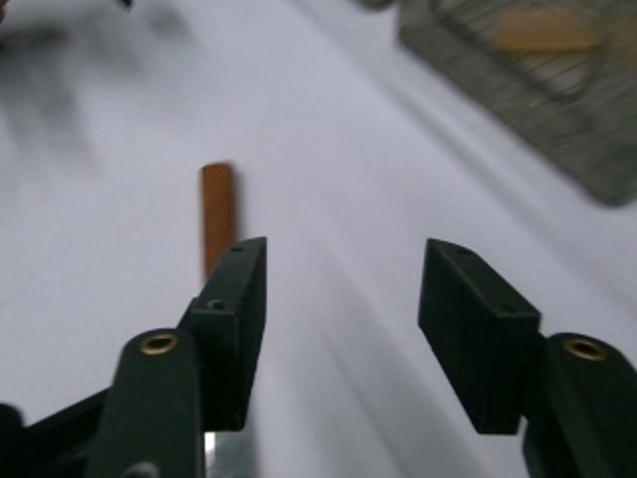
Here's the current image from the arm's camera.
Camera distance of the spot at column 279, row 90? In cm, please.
Depth: 23.5 cm.
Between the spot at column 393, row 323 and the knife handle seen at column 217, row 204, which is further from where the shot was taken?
The farther one is the knife handle seen at column 217, row 204.
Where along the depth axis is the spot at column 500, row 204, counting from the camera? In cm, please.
It's roughly 18.3 cm from the lens.
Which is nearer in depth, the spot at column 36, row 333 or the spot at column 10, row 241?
It's the spot at column 36, row 333.
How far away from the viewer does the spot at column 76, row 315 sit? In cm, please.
It's 17.7 cm away.
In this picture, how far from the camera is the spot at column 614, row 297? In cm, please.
The camera is 15.9 cm from the spot at column 614, row 297.
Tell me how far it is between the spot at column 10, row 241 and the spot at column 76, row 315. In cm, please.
About 6.1 cm apart.
